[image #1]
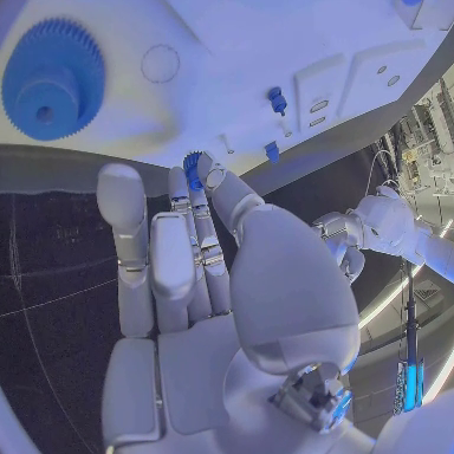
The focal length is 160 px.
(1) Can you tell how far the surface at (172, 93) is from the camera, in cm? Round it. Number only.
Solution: 9
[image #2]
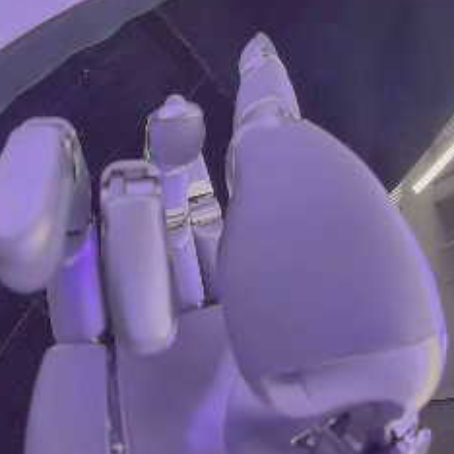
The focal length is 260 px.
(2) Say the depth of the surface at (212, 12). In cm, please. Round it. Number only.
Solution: 83
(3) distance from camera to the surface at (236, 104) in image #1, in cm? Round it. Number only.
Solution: 13
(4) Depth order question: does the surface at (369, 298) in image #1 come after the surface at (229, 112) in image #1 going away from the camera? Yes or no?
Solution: Yes
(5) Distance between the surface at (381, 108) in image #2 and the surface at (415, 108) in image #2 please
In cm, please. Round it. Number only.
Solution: 19
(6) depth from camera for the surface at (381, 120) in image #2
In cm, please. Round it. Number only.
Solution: 99
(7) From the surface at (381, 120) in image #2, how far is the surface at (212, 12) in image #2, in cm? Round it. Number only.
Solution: 82
